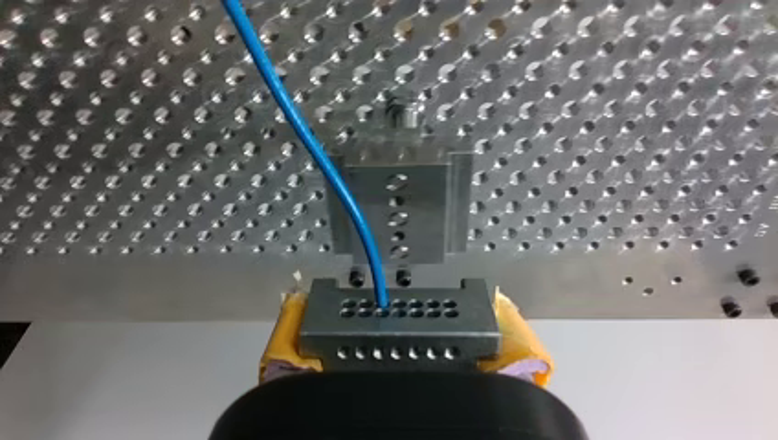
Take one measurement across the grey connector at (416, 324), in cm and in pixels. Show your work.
Real span ~ 4.1 cm
Edge pixels: (300, 324), (498, 324)
Span in pixels = 498 - 300 = 198 px
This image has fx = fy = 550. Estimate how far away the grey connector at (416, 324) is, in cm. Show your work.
Depth = focal length * real span / span in pixels = 550 * 4.1 / 198 = 11.4 cm
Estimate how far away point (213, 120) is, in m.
0.280
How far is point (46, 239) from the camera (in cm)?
33.6
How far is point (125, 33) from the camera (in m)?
0.251
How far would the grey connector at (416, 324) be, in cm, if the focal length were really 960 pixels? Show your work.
Depth = focal length * real span / span in pixels = 960 * 4.1 / 198 = 19.9 cm
